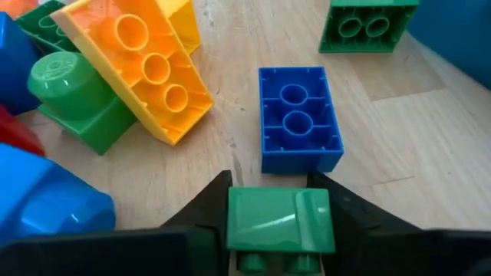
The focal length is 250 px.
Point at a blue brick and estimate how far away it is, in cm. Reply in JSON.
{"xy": [301, 137], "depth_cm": 10.0}
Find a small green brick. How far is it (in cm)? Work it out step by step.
Pixel: (367, 23)
Endpoints: (324, 26), (406, 26)
Span in the image = 406 − 324 = 82 px
Actual span ≈ 4.6 cm
Depth = focal length × actual span / span in the image = 250 × 4.6 / 82 = 14.0 cm
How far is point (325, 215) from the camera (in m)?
0.075
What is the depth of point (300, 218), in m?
0.074
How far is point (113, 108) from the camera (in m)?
0.118
